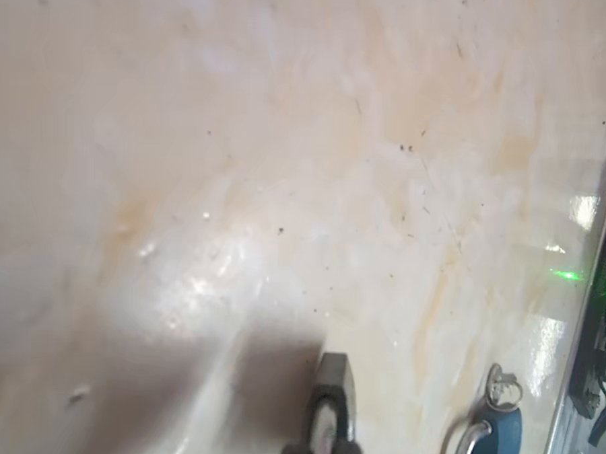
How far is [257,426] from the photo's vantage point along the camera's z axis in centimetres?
12.1

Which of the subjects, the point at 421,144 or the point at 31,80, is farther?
the point at 421,144

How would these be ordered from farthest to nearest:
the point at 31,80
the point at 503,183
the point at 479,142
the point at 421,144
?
the point at 503,183 → the point at 479,142 → the point at 421,144 → the point at 31,80

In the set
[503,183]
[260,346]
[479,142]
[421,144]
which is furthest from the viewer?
[503,183]

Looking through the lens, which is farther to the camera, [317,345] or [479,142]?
[479,142]

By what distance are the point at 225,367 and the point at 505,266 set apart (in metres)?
0.177

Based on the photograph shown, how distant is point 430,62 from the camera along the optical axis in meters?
0.159

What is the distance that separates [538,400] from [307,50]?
11.50 inches

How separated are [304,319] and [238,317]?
24mm

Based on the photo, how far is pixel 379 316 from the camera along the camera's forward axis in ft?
0.512

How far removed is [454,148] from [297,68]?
90mm

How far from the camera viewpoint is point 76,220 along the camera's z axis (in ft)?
0.271

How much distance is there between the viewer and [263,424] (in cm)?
12.2

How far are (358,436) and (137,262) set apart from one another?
0.102 meters

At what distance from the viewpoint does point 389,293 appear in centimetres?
15.9

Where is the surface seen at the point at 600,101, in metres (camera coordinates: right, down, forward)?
(0.230, -0.091, 0.340)

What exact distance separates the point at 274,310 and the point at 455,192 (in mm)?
101

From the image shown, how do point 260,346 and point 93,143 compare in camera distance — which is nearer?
point 93,143

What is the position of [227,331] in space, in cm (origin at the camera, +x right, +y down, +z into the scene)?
(-1.8, 2.3, 11.0)

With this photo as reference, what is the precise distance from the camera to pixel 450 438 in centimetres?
21.0

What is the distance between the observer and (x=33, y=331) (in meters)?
0.080

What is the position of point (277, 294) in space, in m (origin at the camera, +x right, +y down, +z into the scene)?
(-0.006, 0.016, 0.120)

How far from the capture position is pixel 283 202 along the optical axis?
0.385 ft
